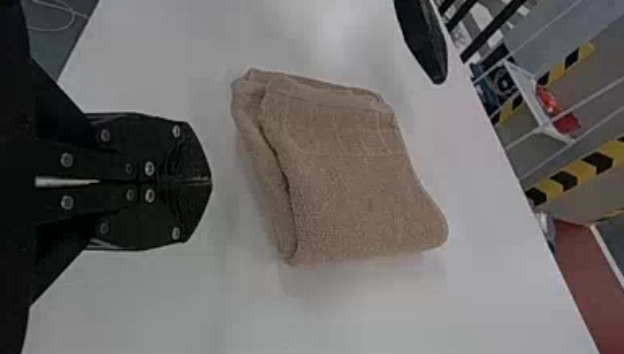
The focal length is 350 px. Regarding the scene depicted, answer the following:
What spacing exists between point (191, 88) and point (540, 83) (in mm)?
2463

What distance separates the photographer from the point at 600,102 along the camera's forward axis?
5.887 ft

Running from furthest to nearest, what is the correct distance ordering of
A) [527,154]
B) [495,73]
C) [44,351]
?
[495,73]
[527,154]
[44,351]

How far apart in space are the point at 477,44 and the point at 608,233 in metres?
1.859

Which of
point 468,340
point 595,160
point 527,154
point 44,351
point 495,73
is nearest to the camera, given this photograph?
point 44,351

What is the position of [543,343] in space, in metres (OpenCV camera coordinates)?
(0.256, 0.184, 0.371)

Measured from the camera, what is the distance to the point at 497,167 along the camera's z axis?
542 millimetres

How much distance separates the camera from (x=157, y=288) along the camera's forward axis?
9.11 inches

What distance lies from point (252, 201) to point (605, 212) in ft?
9.258

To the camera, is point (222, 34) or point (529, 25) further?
point (529, 25)

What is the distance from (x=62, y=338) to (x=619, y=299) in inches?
114.70

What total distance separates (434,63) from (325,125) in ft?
0.405

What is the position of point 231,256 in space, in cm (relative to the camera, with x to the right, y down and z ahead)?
(-6.0, 6.0, 26.6)

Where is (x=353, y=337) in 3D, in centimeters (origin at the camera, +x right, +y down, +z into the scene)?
(3.3, 12.6, 27.4)

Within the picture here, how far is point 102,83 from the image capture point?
29.6 cm

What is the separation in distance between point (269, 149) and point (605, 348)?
7.713 ft

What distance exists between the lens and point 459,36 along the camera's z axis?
128.49 inches

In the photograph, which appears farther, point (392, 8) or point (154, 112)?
point (392, 8)

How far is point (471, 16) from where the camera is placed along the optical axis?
382.1 centimetres

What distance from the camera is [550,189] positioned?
200.5 cm

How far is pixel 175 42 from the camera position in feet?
1.188

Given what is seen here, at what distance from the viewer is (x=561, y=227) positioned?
227.1cm

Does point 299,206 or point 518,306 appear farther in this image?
point 518,306
